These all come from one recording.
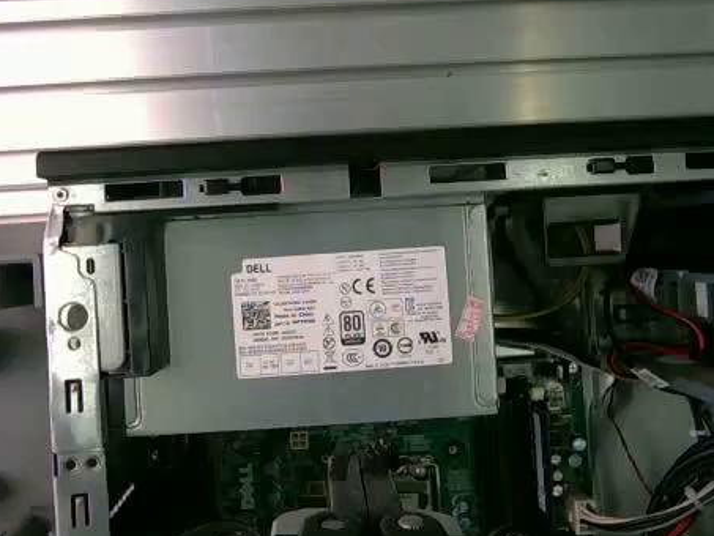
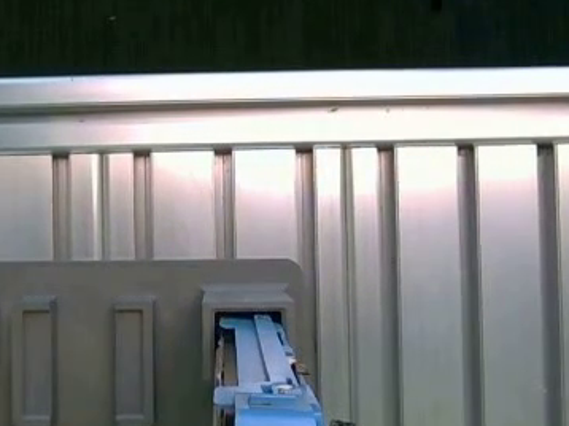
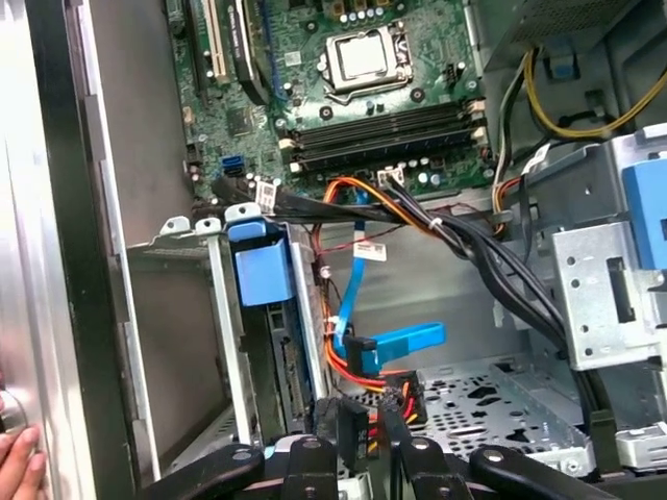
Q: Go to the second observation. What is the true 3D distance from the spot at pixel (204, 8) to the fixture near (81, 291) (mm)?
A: 892 mm
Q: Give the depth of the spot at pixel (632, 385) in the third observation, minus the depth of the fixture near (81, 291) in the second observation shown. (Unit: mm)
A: -95 mm
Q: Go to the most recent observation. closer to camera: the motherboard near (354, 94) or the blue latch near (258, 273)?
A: The blue latch
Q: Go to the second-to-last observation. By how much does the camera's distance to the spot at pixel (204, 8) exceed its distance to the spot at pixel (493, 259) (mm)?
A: 767 mm
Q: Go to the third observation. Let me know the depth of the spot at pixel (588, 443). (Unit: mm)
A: 172 mm
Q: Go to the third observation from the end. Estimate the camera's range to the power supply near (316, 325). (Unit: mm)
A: 224 mm
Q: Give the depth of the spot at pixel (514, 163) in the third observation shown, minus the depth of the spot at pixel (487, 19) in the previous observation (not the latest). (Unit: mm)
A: -818 mm
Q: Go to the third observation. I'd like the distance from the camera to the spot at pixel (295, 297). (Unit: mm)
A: 208 mm
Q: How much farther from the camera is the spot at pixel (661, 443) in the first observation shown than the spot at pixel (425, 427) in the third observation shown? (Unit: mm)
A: 131 mm
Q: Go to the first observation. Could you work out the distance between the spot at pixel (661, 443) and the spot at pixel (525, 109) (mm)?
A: 214 mm
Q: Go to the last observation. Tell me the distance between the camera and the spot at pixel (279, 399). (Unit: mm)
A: 196 mm
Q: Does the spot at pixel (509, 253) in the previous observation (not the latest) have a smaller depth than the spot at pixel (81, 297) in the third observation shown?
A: Nope
